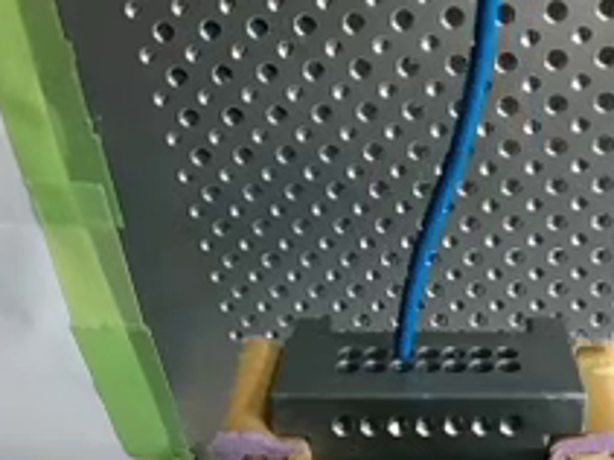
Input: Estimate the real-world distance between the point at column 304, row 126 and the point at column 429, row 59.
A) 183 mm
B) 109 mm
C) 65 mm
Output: C
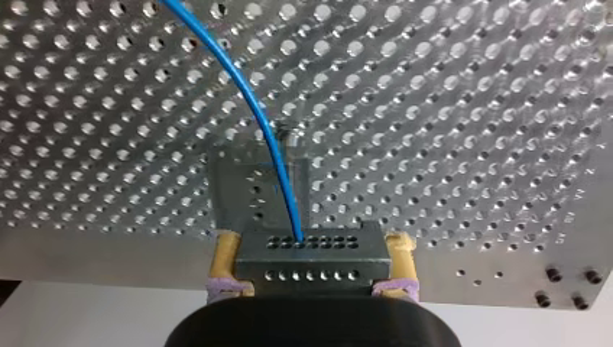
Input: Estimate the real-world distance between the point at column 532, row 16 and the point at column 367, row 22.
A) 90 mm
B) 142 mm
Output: A
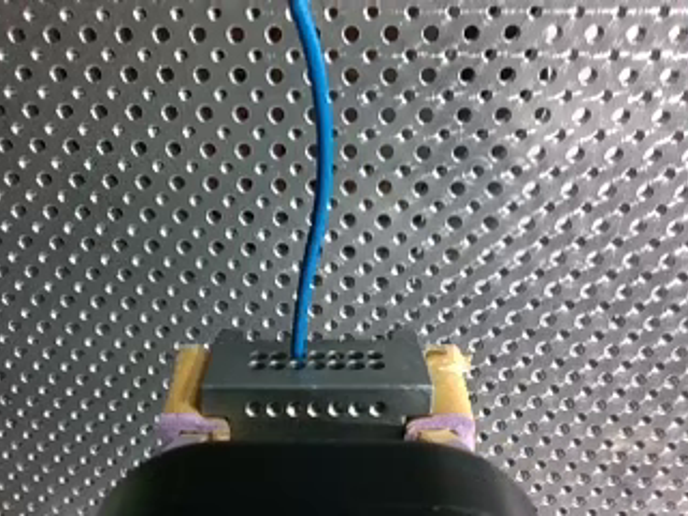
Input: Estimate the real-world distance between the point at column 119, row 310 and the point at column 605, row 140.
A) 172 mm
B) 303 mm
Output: B
